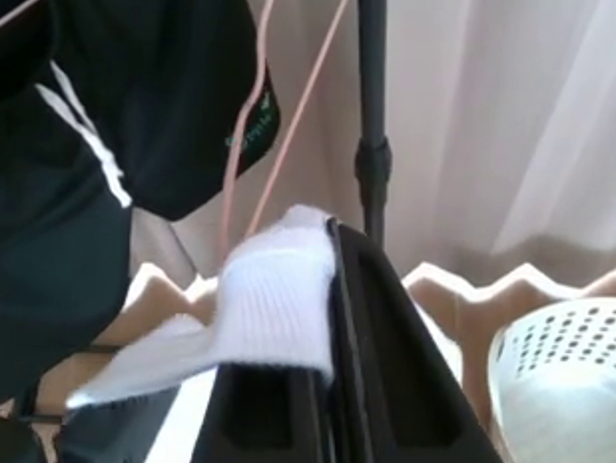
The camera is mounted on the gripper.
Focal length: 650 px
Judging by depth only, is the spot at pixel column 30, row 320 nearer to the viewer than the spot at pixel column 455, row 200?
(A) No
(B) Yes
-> B
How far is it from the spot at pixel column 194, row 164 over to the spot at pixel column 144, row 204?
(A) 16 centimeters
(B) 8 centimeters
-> B
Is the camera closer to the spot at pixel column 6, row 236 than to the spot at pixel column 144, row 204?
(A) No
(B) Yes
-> B
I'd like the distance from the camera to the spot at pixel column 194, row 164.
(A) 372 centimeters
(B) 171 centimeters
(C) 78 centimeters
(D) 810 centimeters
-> C
